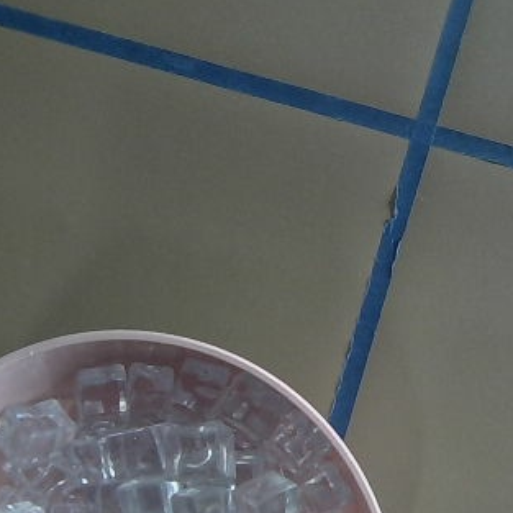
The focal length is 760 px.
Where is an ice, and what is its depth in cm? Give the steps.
Pixel: (267, 500)
Edge pixels: (239, 510), (299, 507)
Apparent size = √((299 − 239)² + (510 − 507)²) = 60 px
Actual size ≈ 2.5 cm
Depth = focal length × actual size / apparent size = 760 × 2.5 / 60 = 31.7 cm
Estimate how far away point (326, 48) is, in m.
0.366
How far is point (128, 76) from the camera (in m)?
0.371
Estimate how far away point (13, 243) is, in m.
0.376
